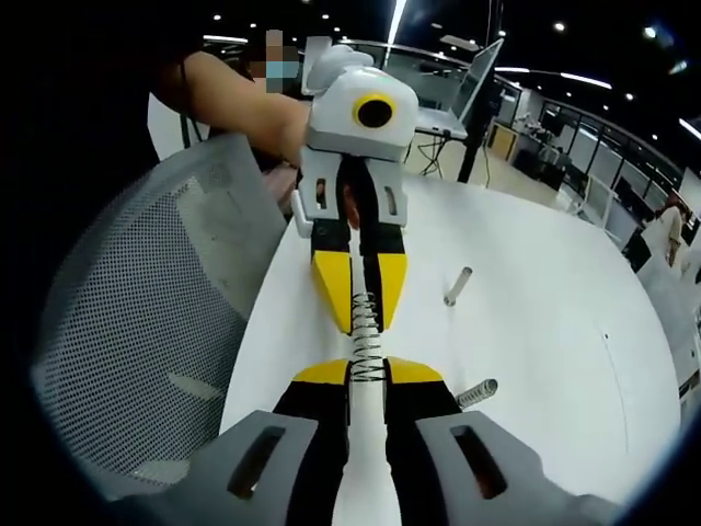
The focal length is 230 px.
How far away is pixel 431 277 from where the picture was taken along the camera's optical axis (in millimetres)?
303

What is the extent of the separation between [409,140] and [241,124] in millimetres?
238

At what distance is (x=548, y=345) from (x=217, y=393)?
412mm

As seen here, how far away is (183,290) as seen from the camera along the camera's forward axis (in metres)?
0.18

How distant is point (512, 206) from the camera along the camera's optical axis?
0.53 m

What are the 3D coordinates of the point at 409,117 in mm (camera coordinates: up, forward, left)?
(94, 132, -33)

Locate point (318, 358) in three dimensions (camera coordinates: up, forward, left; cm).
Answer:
(-9.6, 20.7, 4.0)

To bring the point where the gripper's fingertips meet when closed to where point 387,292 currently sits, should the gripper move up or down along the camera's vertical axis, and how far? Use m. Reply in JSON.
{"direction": "up", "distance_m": 0.042}

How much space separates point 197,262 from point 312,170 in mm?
157

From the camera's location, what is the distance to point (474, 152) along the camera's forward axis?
585mm

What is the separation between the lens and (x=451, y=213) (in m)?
0.44

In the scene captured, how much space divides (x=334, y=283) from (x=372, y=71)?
14.0 centimetres

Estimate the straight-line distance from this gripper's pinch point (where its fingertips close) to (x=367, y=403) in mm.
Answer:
86

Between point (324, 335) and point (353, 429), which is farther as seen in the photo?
point (324, 335)

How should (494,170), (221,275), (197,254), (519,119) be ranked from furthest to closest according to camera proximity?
(519,119), (494,170), (221,275), (197,254)

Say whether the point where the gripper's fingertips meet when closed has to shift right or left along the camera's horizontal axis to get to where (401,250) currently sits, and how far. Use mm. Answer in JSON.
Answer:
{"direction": "right", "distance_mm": 23}

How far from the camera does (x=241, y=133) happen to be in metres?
0.26

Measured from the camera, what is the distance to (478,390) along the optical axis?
6.13 inches

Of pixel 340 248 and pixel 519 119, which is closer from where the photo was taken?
pixel 340 248

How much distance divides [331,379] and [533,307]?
33.8cm

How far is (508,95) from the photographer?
145.03 inches

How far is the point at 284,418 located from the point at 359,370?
66 millimetres

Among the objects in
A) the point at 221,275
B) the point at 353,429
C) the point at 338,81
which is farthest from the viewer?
the point at 221,275

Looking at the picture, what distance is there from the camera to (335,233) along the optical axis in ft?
0.46

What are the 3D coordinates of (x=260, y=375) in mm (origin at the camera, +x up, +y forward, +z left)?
(-110, 185, 94)

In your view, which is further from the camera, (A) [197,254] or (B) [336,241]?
(A) [197,254]

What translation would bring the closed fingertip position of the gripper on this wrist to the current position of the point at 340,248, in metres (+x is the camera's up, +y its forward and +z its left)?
(0.068, 0.011, 0.016)
